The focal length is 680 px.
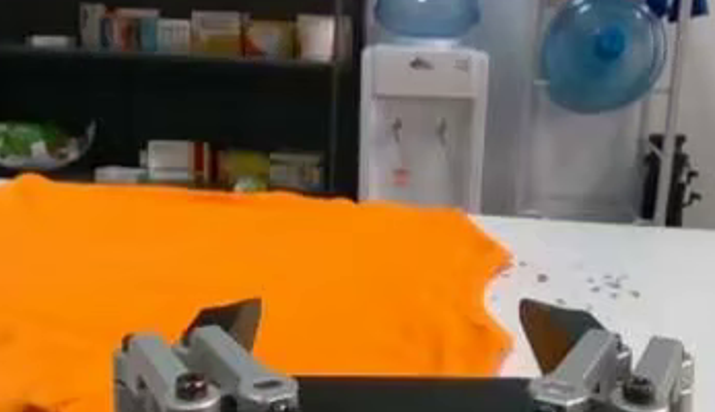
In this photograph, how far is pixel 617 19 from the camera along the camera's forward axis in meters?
1.434

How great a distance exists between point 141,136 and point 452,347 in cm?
182.9

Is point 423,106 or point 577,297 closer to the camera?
point 577,297

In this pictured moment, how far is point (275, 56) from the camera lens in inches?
73.55

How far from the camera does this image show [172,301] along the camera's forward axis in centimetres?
49.2

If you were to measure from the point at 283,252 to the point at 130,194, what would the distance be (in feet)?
0.784

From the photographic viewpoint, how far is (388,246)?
60.5cm

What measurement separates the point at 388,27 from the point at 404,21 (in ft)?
0.163

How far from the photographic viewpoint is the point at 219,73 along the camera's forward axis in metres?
1.979

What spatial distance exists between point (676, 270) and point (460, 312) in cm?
21.1

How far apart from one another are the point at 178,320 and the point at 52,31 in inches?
74.79

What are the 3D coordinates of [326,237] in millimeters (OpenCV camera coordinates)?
(-28, 28, 620)

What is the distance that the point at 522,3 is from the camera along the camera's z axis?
181.9 cm

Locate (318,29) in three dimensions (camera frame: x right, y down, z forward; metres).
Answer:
(-0.100, -0.449, 1.688)

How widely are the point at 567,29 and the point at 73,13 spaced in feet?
4.799

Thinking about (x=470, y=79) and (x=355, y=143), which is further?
(x=355, y=143)

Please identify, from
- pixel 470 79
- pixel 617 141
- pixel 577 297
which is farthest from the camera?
pixel 617 141

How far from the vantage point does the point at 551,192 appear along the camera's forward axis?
1.986m

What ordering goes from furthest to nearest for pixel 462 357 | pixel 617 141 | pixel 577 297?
1. pixel 617 141
2. pixel 577 297
3. pixel 462 357

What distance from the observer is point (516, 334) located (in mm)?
461

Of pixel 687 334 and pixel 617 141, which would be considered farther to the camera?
pixel 617 141

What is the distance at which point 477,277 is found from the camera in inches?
21.42

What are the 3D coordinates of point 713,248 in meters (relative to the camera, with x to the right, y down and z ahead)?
(0.326, 0.038, 0.618)
